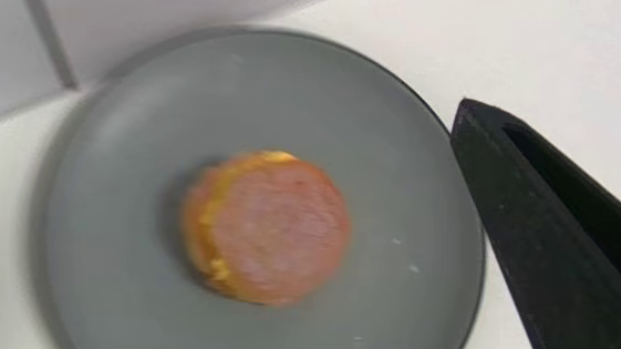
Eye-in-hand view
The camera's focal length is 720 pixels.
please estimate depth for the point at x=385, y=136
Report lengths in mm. Close to 412mm.
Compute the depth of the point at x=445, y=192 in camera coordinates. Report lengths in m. Its depth is about 0.396m.
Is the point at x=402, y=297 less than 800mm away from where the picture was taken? Yes.
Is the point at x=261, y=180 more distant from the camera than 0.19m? Yes.
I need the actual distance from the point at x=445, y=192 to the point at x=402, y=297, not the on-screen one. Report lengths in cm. It's about 5.9cm.
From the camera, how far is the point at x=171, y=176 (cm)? Depth: 39.4cm.
